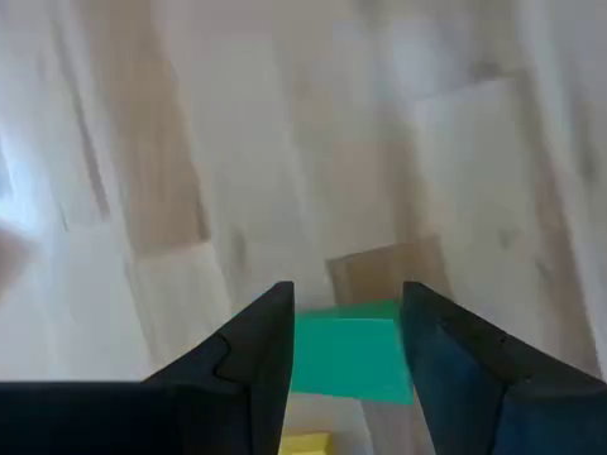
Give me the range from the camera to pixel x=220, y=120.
162 mm.
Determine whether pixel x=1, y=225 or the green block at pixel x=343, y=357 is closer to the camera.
The green block at pixel x=343, y=357.
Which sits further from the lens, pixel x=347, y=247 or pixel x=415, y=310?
Pixel x=347, y=247.
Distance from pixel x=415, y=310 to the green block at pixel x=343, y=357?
57 mm.
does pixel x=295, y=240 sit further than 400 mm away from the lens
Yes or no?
No.
